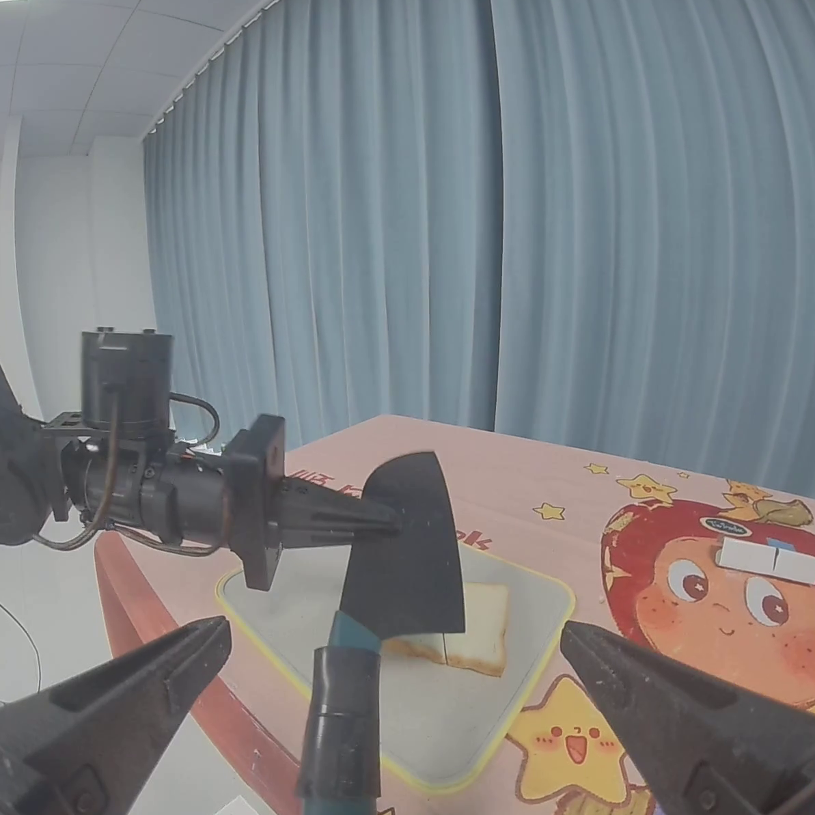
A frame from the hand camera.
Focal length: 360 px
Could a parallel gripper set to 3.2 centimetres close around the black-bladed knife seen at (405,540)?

No

